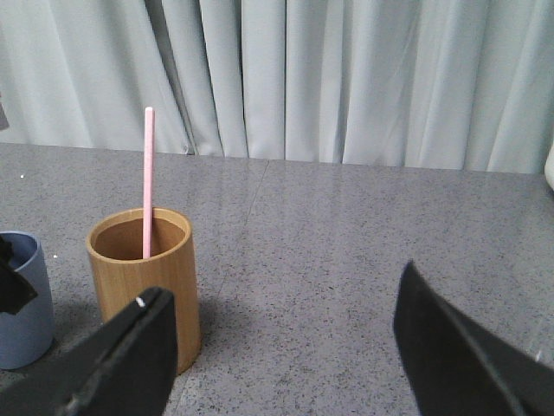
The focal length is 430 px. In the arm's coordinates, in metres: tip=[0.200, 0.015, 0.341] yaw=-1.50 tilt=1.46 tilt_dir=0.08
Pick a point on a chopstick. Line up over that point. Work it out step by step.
Chopstick: at (148, 181)
Spot straight below the gripper: below the image
Error right in the image ≈ -0.114 m
Error up in the image ≈ 0.240 m
Image right, in the arm's axes = (cos(yaw), sin(yaw)) = (cos(-1.50), sin(-1.50)) = (0.071, -0.997)
Image up, in the arm's axes = (-sin(yaw), cos(yaw)) = (0.997, 0.071)
Move = error right × image right + error up × image up = -0.114 × (0.071, -0.997) + 0.240 × (0.997, 0.071) = (0.231, 0.131) m
New position = tip + move = (0.200, 0.015) + (0.231, 0.131) = (0.431, 0.146) m
Distance to move = √(0.231² + 0.131²) = 0.266 m
Lined up before the move (within 0.02 m)? 0.266 ≥ 0.02, so no
